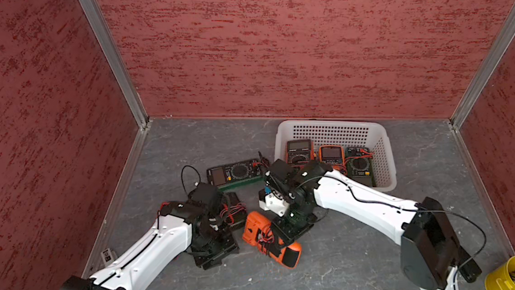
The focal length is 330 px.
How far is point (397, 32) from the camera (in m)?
0.992
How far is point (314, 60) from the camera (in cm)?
106.6
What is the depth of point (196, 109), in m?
1.240
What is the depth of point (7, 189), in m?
0.664
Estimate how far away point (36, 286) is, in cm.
74.7
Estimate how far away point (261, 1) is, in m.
0.912
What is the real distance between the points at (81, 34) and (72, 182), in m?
0.406
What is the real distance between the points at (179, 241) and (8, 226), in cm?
38.6
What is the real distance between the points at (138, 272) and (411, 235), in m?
0.403
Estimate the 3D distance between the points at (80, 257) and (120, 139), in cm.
40.0
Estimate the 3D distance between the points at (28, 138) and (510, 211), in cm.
127.6
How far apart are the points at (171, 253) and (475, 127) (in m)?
1.088
